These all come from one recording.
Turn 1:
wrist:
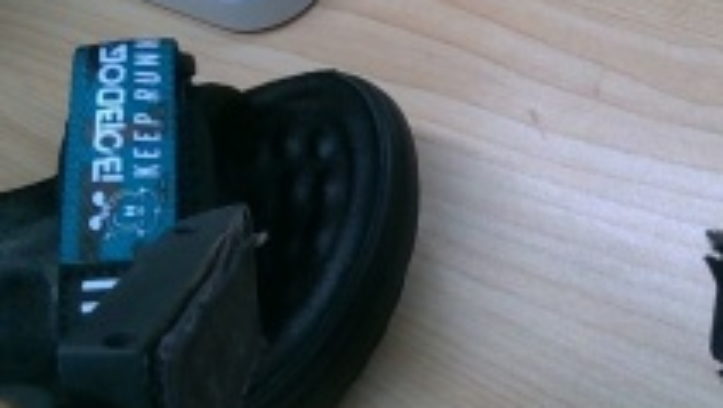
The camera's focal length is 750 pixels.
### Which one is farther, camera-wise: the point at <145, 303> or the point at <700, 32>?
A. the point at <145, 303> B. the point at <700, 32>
B.

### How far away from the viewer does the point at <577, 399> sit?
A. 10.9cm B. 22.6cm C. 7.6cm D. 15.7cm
D.

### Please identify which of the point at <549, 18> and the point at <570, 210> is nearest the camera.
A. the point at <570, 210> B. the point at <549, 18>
A.

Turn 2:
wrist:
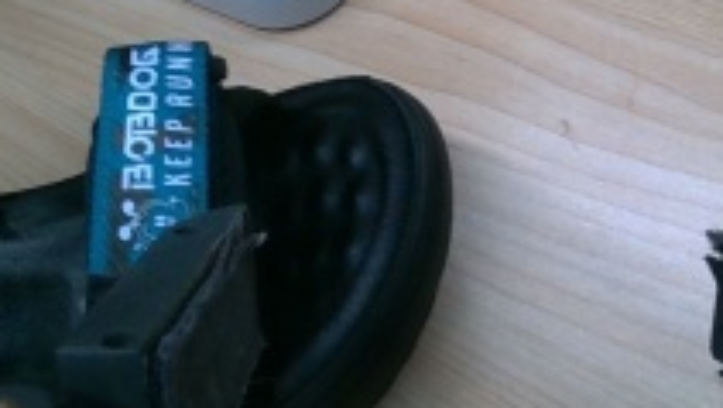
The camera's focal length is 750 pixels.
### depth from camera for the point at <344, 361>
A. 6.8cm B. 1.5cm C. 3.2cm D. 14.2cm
D.

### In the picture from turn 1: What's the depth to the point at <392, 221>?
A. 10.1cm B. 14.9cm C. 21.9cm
B.

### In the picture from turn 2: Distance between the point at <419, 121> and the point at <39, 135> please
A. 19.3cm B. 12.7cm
B.

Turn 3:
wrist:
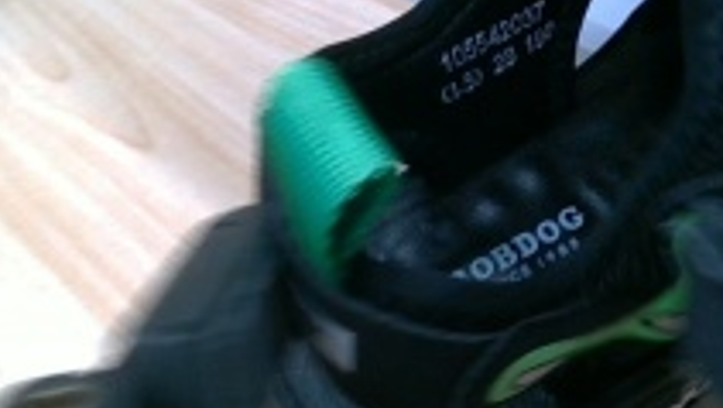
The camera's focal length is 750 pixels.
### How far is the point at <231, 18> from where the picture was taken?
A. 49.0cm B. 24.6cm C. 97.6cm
B.

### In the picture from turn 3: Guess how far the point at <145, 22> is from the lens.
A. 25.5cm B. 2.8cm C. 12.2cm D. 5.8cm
A.

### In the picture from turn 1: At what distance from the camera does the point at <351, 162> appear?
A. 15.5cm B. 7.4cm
A.

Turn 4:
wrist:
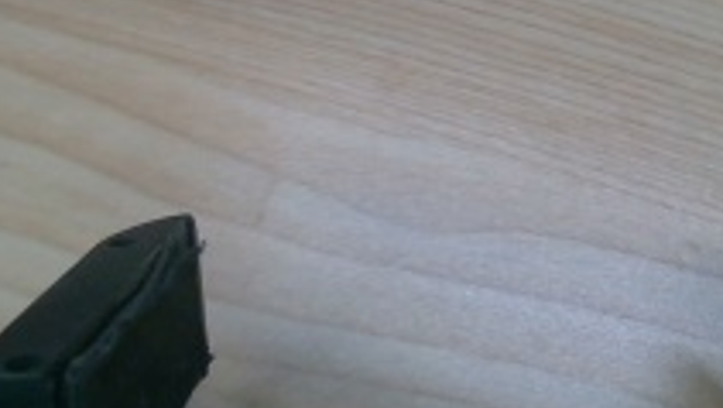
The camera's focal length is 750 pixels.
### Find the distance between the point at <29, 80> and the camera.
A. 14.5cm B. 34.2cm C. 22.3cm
A.

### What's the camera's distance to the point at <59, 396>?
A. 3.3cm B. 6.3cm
B.

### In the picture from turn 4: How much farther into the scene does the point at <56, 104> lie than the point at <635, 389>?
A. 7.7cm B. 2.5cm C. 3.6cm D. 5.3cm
C.

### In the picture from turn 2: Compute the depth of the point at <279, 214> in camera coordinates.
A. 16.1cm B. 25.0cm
A.

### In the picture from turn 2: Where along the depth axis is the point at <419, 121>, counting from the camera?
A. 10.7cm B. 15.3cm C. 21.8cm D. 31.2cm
B.

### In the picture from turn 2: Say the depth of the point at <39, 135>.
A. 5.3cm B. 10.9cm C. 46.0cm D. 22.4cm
D.

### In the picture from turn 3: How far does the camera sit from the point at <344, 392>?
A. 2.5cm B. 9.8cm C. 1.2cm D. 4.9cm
B.

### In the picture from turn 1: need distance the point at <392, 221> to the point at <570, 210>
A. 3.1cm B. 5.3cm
B.

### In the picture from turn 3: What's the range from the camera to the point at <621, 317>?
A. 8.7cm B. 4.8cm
A.

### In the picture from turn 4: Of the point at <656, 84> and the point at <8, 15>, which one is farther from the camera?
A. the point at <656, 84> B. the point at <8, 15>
B.

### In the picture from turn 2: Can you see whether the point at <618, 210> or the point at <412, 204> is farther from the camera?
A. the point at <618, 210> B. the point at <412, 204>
A.

